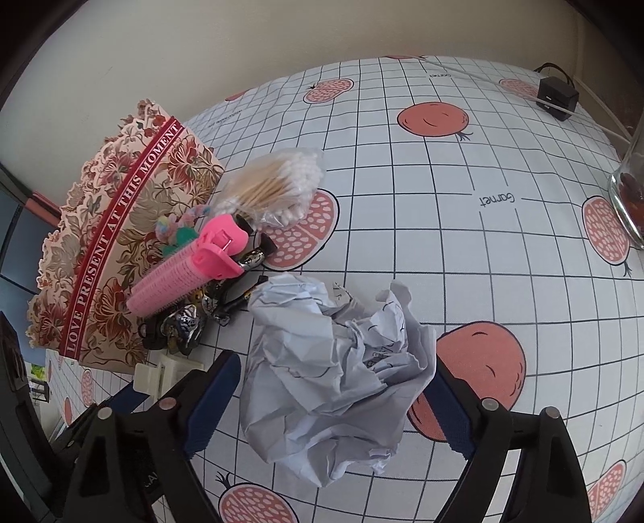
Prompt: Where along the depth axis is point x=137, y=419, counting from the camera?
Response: 5.5 cm

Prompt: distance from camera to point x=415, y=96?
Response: 19.5 cm

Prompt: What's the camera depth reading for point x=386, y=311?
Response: 8.3 cm

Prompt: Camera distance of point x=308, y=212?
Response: 17.5 cm

